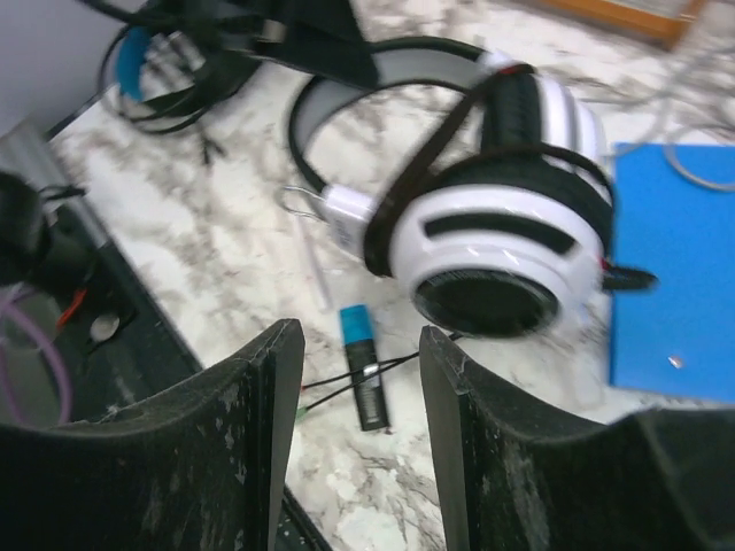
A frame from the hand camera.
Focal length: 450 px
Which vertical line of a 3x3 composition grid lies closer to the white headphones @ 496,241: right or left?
Right.

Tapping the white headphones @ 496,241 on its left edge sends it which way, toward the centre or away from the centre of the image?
Away from the centre.

